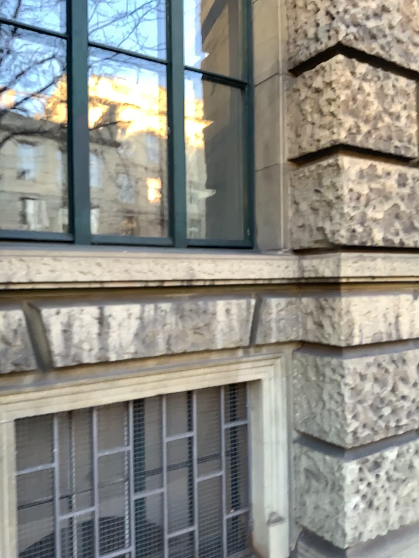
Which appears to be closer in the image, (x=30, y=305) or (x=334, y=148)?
(x=30, y=305)

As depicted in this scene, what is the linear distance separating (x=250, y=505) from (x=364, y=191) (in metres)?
1.85

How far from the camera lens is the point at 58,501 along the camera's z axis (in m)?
2.10

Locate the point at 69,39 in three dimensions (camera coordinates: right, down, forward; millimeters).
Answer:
(-674, -1136, 2275)

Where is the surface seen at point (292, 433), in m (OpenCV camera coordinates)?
(0.46, 0.88, 2.56)

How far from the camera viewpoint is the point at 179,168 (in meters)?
2.53

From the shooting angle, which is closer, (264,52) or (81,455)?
(81,455)

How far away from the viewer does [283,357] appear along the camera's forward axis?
8.36 feet

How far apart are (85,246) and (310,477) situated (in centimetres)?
169

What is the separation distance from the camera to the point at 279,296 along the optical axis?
2.46 m

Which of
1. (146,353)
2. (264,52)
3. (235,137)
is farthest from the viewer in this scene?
(235,137)

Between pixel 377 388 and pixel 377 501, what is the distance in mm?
601

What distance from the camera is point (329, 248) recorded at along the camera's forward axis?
96.2 inches

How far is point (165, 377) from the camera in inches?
86.5

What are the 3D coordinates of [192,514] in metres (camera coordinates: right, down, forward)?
(-0.09, 1.25, 2.42)

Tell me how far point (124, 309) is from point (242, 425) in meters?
1.09

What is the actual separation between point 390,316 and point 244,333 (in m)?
0.79

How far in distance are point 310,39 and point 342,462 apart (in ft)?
7.34

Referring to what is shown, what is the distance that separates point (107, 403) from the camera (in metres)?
2.13

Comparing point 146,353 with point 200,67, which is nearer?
point 146,353

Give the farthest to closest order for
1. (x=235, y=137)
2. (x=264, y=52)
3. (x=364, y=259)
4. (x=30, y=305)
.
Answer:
(x=235, y=137), (x=264, y=52), (x=364, y=259), (x=30, y=305)

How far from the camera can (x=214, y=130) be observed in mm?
3613

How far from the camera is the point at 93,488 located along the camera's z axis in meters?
2.19
